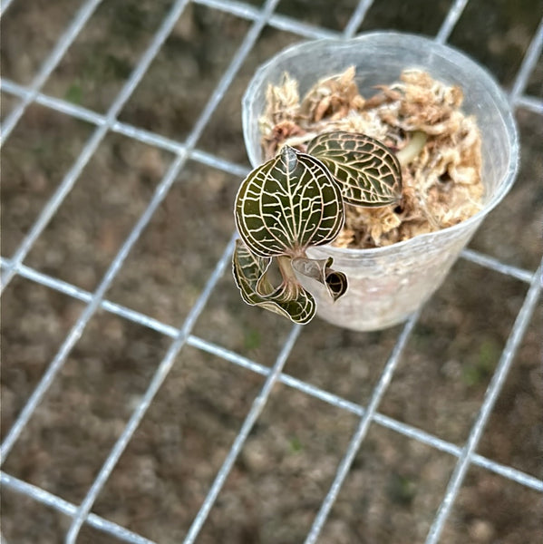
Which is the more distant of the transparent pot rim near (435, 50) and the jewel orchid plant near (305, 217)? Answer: transparent pot rim
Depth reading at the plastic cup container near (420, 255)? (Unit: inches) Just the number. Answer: 11
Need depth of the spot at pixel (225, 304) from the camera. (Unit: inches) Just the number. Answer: 14
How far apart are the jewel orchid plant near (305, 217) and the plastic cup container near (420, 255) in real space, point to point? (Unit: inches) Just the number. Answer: 2
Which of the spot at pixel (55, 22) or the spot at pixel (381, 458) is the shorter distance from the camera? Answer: spot at pixel (381, 458)
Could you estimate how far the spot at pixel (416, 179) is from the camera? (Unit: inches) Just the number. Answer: 11
